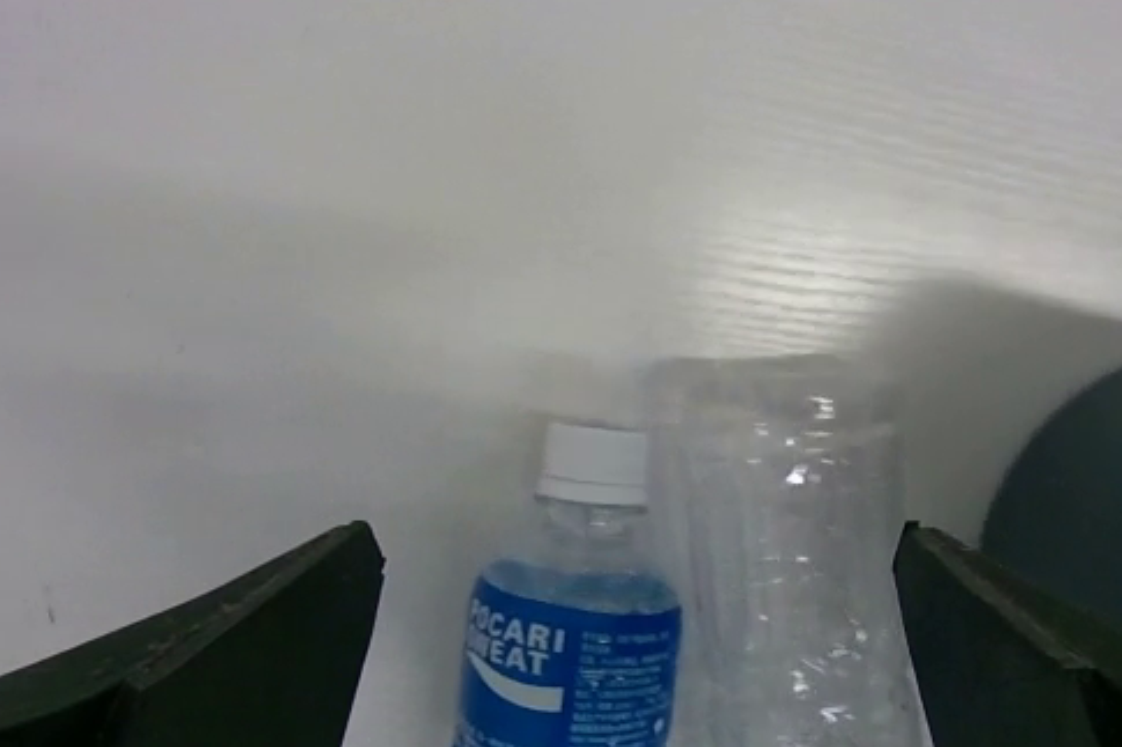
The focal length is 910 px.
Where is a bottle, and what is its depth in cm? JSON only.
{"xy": [577, 618], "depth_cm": 23.5}
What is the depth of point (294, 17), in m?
0.258
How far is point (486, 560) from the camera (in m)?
0.284
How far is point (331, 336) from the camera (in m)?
0.271
